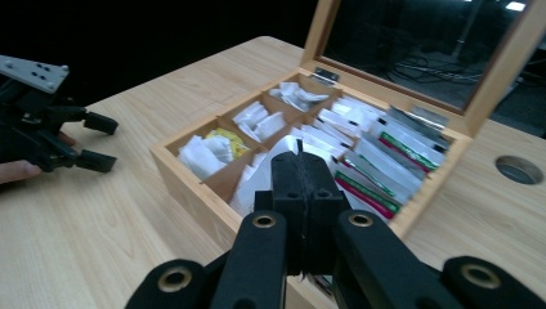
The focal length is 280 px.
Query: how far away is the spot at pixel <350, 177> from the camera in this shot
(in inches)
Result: 9.2 inches, roughly.
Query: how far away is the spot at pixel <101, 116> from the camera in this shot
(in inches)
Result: 15.5 inches, roughly.
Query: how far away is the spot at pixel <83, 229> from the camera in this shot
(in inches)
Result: 11.8 inches, roughly.
